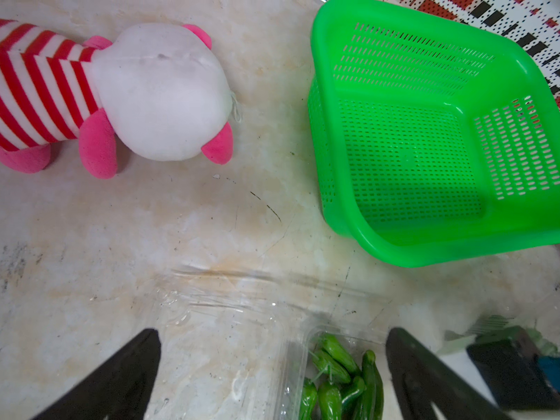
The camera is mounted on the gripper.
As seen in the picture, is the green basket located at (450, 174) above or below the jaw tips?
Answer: Above
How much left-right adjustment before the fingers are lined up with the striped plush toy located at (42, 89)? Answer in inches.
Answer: Left by 6.4 inches
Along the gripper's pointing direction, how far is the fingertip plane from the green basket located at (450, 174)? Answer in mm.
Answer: Approx. 294 millimeters
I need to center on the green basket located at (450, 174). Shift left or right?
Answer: Right
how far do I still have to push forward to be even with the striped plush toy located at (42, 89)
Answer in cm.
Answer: Approx. 12.2 centimeters
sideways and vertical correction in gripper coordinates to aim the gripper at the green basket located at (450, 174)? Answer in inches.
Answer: Right by 11.2 inches, then down by 1.4 inches
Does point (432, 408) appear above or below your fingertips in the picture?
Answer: Below
